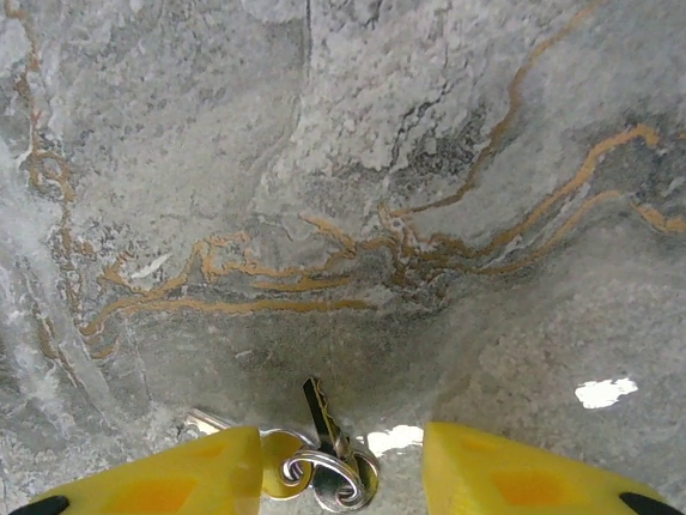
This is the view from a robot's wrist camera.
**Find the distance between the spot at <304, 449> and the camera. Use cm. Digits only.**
9.7

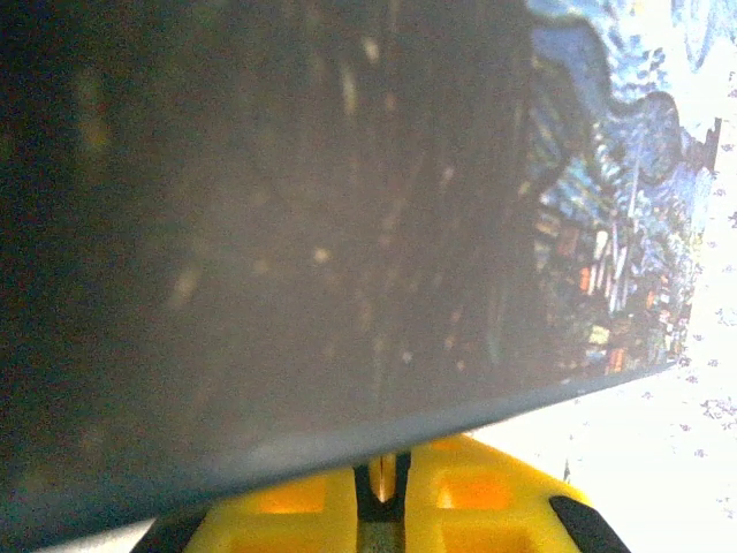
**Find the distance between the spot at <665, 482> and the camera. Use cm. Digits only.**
58.2

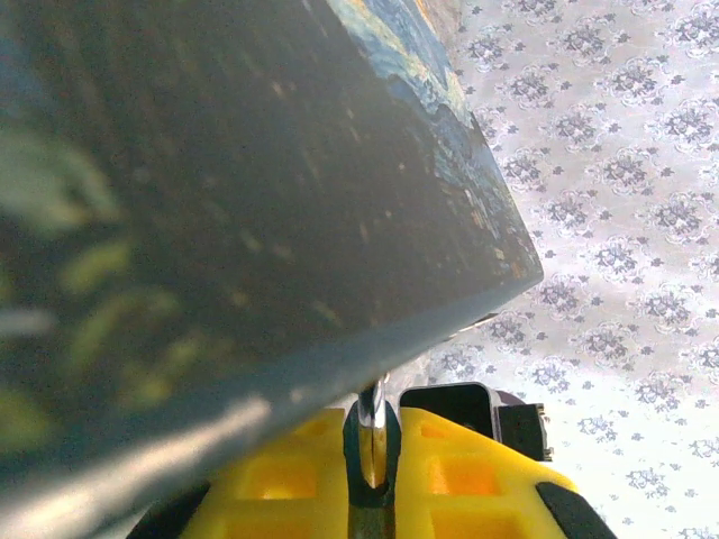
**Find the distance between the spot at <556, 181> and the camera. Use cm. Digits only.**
61.0

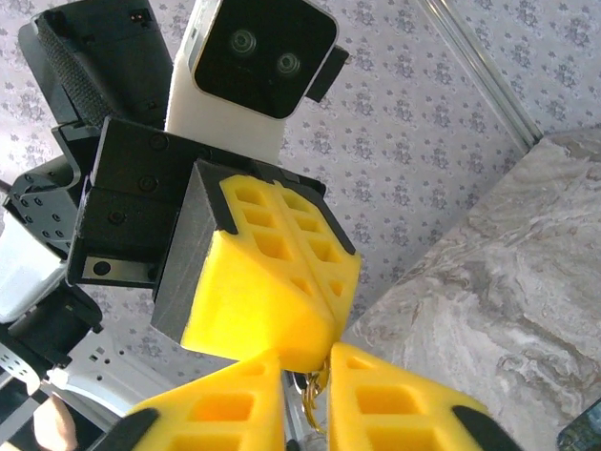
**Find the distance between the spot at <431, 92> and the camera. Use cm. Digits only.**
77.3

